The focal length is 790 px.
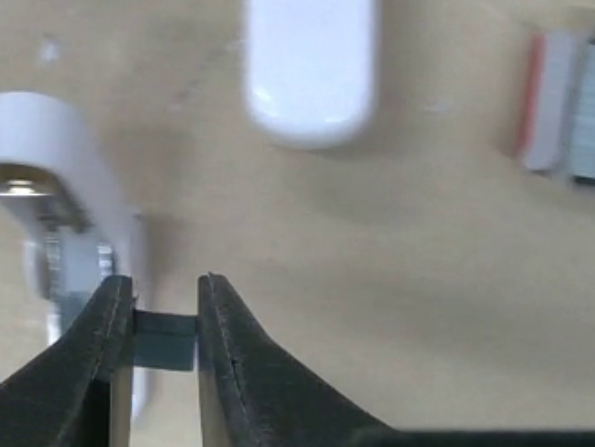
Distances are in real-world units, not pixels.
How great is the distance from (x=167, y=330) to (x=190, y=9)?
102 millimetres

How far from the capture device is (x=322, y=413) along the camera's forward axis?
0.08 meters

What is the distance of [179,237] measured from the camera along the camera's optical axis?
0.22 metres

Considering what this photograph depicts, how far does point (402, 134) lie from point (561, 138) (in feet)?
0.13

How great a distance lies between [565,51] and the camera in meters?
0.20

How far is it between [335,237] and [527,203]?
5.1 cm

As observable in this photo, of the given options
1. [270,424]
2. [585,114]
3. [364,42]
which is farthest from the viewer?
[585,114]

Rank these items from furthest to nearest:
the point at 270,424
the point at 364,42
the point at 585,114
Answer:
the point at 585,114 > the point at 364,42 > the point at 270,424

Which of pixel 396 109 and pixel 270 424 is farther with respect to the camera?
pixel 396 109

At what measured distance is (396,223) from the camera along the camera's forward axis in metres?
0.22

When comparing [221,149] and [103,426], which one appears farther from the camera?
[221,149]

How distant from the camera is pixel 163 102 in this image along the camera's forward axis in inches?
8.50

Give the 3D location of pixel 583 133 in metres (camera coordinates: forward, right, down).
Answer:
(0.211, 0.071, -0.023)

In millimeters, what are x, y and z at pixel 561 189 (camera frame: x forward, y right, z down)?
(219, 68, -9)

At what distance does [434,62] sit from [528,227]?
0.166 feet

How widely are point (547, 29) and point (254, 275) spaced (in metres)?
0.10

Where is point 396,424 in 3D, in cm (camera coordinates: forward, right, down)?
(22.8, 2.7, 5.6)

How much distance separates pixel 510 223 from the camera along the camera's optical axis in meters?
0.22

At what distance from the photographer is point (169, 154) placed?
218 mm

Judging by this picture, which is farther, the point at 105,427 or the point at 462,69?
the point at 462,69

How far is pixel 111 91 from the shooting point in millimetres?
215

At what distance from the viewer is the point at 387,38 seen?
21.4 cm
